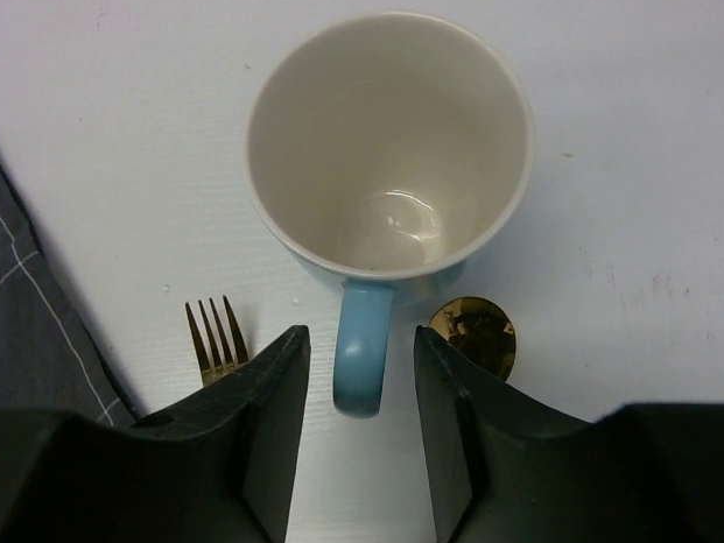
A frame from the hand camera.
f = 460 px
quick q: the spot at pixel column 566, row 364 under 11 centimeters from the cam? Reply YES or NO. NO
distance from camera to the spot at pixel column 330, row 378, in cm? 21.1 centimeters
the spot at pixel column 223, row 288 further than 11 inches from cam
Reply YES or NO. NO
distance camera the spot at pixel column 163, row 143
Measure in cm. 24.9 centimeters
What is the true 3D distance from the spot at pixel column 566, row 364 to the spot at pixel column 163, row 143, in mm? 233 millimeters
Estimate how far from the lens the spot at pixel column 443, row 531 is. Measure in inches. 3.6 inches
